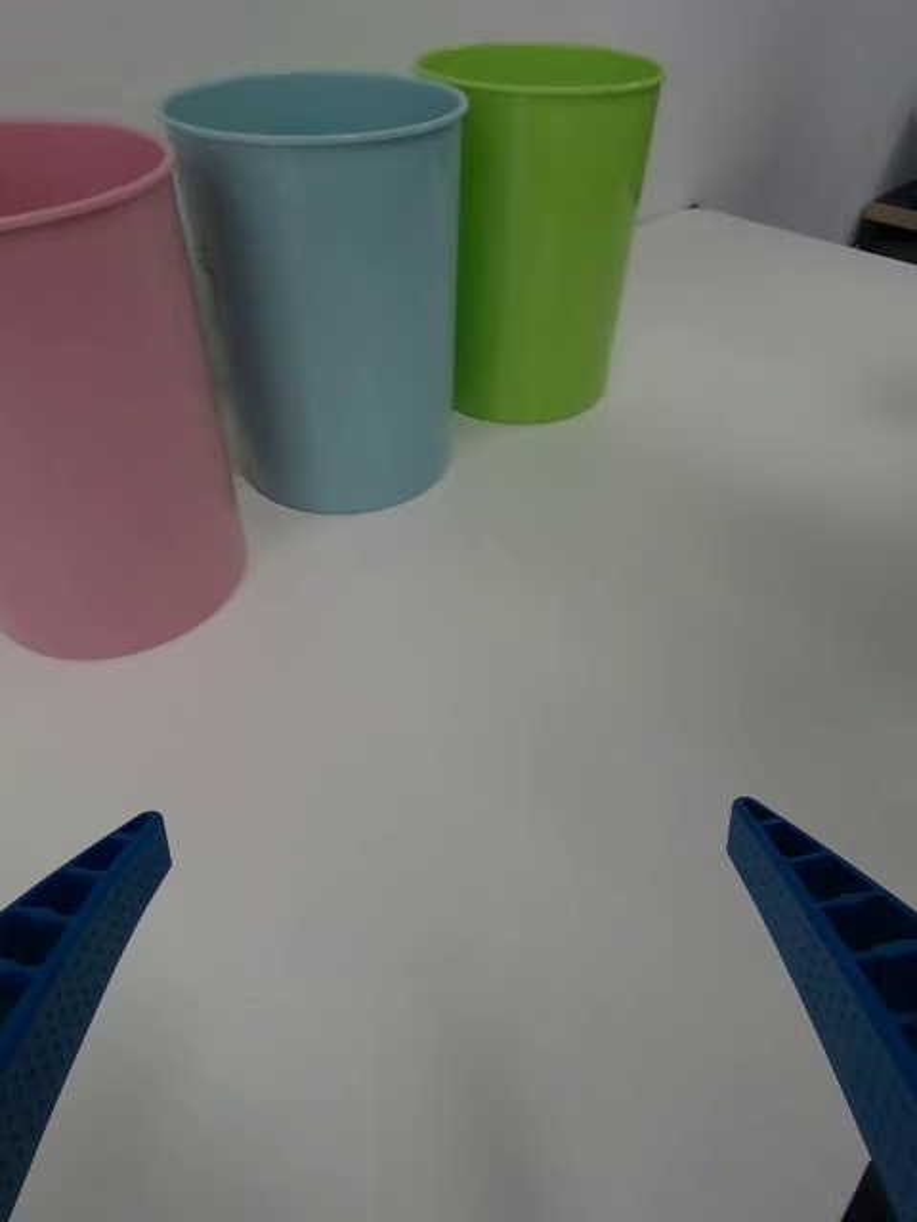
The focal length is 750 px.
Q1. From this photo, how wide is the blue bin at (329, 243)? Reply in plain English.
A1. Just about 13.7 centimetres.

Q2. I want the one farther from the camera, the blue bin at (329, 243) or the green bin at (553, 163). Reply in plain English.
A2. The green bin sits farther back.

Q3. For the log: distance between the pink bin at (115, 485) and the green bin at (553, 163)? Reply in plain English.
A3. They're about 32.2 centimetres apart.

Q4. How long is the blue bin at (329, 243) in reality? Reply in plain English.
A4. I make the blue bin at (329, 243) about 26.4 centimetres.

